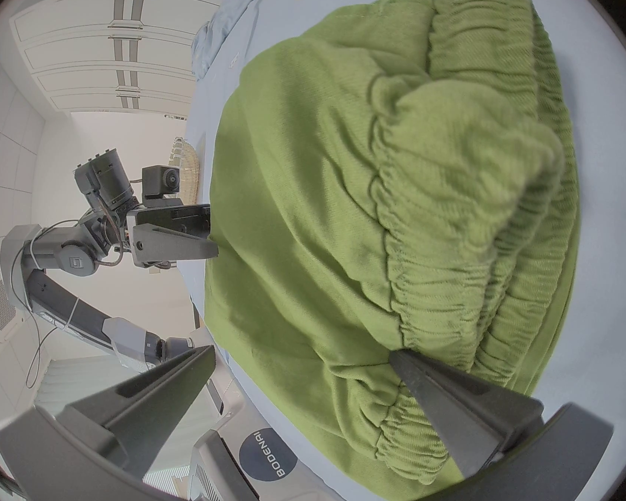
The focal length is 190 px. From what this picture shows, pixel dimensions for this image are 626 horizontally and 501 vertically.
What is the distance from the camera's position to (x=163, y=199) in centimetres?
16.1

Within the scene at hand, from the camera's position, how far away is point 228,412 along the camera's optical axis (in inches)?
9.93

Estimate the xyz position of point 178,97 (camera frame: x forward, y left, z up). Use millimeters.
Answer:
(1298, 1260, 1496)

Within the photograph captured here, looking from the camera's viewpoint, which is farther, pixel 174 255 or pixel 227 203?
pixel 227 203

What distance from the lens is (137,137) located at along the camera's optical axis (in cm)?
166.4

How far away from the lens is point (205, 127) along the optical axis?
42.2 cm

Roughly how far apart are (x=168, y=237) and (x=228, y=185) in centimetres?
6.3

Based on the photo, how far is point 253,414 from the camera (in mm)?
226

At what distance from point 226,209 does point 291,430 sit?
0.239m

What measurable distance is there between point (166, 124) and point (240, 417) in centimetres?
293.2

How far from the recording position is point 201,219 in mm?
190

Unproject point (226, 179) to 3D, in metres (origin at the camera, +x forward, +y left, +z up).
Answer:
(0.147, 0.072, 0.060)

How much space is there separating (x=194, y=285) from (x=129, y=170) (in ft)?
9.332

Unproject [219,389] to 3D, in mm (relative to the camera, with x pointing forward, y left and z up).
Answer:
(306, 185, -281)

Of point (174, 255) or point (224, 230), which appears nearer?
point (174, 255)

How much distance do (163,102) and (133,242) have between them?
2.317 metres

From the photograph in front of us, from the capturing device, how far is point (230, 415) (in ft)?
0.774

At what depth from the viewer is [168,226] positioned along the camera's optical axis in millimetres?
150

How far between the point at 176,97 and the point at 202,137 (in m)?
1.737

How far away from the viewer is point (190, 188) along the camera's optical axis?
404 mm
